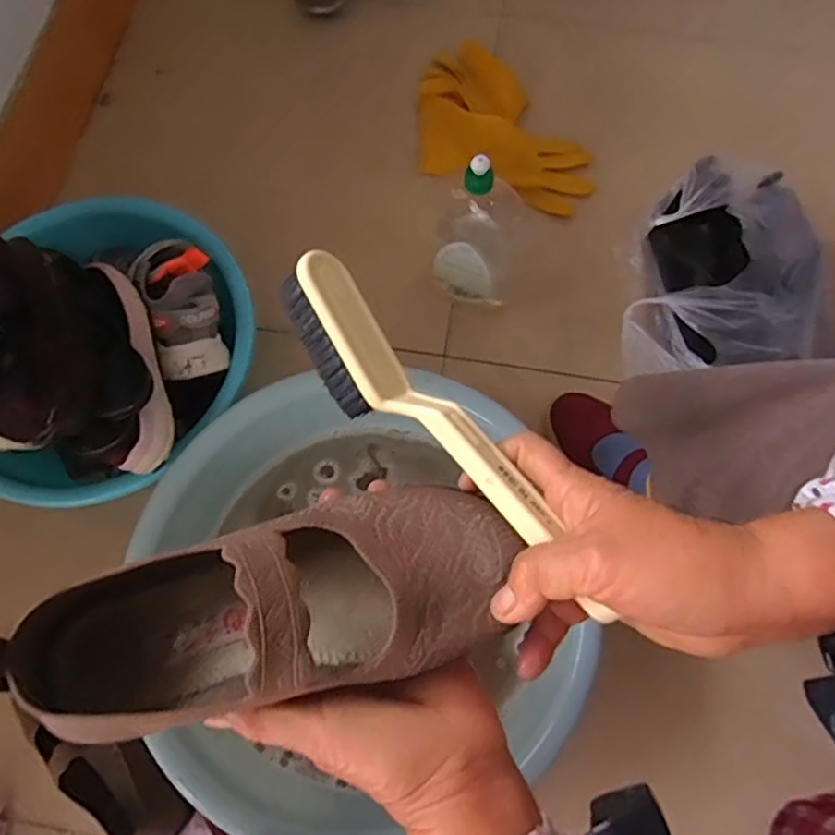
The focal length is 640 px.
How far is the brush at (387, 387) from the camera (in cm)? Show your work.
Edge pixels: (296, 262), (539, 545)
Actual size parallel to the image plane ≈ 19.1 cm
Apparent size = √((539 − 296)² + (545 − 262)²) = 373 px
Distance = focal length × actual size ÷ apparent size = 640 × 19.1 ÷ 373 = 32.8 cm
